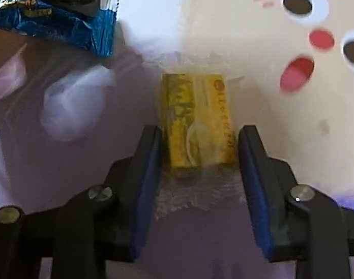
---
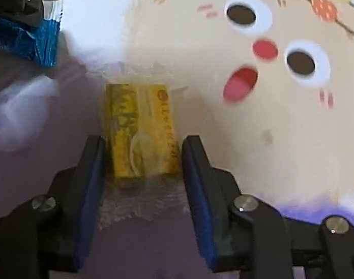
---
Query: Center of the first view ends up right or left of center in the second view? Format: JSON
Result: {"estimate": "left"}
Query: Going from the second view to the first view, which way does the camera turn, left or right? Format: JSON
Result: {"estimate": "left"}
